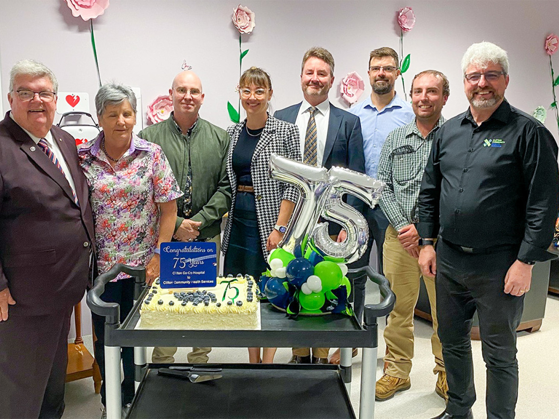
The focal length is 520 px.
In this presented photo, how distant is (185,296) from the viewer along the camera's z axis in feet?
4.70

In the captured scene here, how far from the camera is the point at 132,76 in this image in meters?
3.36

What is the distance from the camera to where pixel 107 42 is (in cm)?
326

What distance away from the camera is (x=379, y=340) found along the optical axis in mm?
3461

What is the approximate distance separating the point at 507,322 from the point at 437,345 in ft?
2.49

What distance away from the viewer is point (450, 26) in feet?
15.2

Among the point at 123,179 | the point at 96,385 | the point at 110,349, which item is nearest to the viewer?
the point at 110,349

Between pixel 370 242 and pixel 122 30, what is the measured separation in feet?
6.63

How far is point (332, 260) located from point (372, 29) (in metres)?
3.18

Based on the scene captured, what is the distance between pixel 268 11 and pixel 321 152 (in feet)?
5.27

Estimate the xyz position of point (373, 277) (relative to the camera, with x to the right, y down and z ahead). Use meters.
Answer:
(0.29, 0.21, 1.64)

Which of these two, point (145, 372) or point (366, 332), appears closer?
point (366, 332)

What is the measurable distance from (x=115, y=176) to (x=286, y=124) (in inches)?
32.6

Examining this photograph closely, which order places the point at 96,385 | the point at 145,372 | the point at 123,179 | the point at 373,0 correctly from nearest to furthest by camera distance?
the point at 145,372
the point at 123,179
the point at 96,385
the point at 373,0

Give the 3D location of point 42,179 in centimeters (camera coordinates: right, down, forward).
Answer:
(-84, -11, 184)

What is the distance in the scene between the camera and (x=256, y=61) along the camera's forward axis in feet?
12.5

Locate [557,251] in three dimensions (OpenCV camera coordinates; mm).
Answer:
(2319, 348, 4435)

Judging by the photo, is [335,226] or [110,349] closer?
[110,349]

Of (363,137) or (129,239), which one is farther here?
(363,137)

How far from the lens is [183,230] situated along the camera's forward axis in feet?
7.86

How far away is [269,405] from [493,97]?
139cm

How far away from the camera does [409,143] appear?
2571 millimetres

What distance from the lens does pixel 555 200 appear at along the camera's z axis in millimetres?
1930
